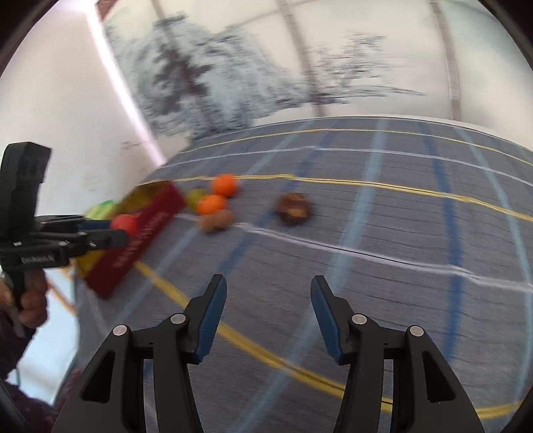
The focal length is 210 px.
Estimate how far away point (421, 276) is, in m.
0.126
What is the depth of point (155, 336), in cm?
6.3
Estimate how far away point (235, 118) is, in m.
0.789
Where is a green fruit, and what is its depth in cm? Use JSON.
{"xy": [195, 194], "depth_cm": 29.2}
